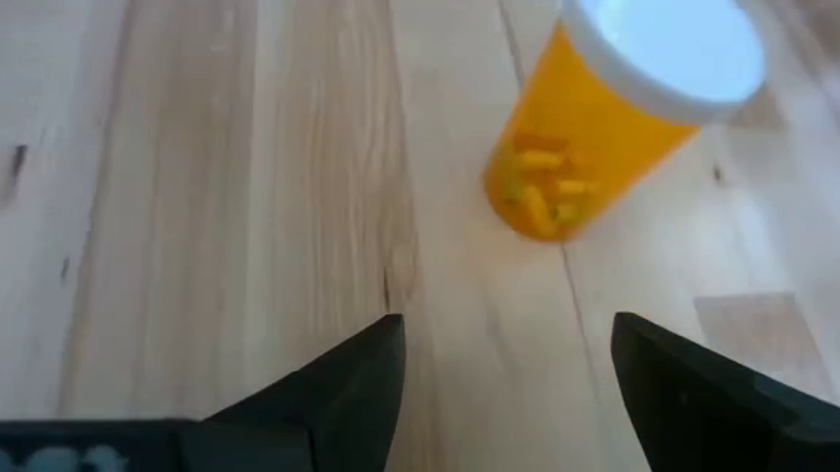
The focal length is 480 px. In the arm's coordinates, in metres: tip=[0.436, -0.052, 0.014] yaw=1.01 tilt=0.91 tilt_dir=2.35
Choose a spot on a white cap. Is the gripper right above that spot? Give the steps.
White cap: pixel (663, 37)
Spot straight below the gripper: (492, 356)
Offset right in the picture ≈ 0.013 m
Offset up in the picture ≈ 0.043 m
Picture right, in the arm's axes = (cos(yaw), sin(yaw)) = (cos(1.01), sin(1.01)) = (0.532, 0.847)
Picture up, in the arm's axes = (-sin(yaw), cos(yaw)) = (-0.847, 0.532)
Move = offset right × picture right + offset up × picture up = 0.013 × (0.532, 0.847) + 0.043 × (-0.847, 0.532) = (-0.030, 0.034) m
Target = tip + move = (0.436, -0.052) + (-0.030, 0.034) = (0.406, -0.018) m
Length of the move = √((-0.030)² + 0.034²) = 0.045 m
Lined up (within 0.02 m)? 0.045 ≥ 0.02, so no
